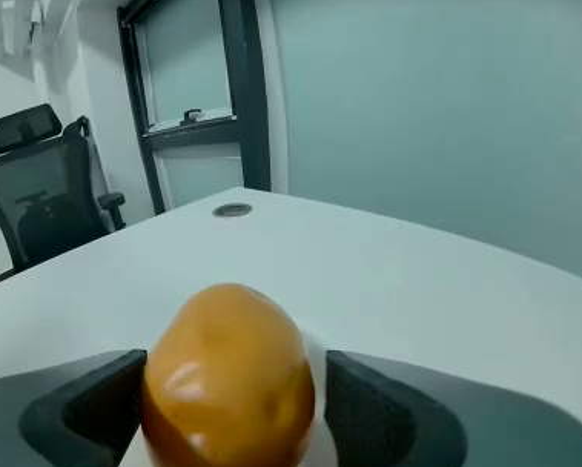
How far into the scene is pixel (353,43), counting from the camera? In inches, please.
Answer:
Pixel (353,43) sits about 23.3in away.
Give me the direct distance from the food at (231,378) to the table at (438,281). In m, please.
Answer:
Roughly 0.244m.
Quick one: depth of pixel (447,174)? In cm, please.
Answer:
The depth is 62.2cm.
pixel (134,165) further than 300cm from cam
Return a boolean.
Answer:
False
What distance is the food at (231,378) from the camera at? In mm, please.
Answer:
Around 62mm.
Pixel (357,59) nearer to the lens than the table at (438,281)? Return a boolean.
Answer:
False
